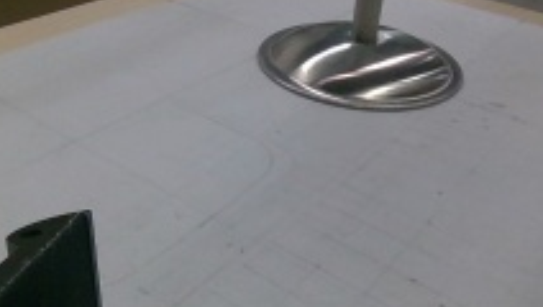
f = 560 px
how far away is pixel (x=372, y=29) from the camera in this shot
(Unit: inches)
16.7 inches.
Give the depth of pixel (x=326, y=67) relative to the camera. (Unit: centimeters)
40.5 centimeters.
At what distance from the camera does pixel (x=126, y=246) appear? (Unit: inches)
9.5 inches.
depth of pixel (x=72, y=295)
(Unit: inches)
3.5 inches.
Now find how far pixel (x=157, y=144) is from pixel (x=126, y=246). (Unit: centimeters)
8.8 centimeters.
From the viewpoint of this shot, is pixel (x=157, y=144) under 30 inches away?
Yes.
